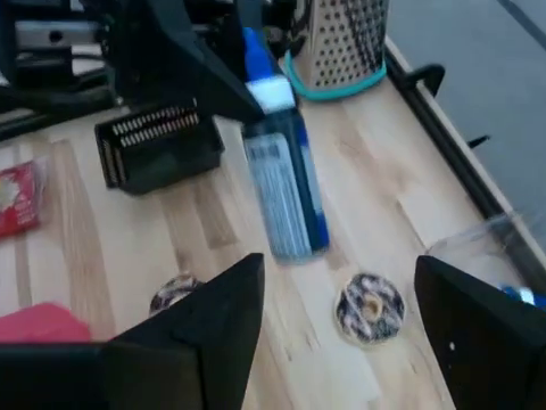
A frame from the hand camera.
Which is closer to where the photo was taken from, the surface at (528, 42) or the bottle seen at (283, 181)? bottle seen at (283, 181)
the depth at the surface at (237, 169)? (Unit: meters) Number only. 0.546
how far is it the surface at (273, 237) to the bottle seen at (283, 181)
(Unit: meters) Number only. 0.033
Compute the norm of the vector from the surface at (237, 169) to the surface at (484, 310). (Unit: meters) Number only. 0.492
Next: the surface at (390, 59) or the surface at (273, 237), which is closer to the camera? surface at (273, 237)
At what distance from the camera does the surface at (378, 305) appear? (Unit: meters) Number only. 0.416
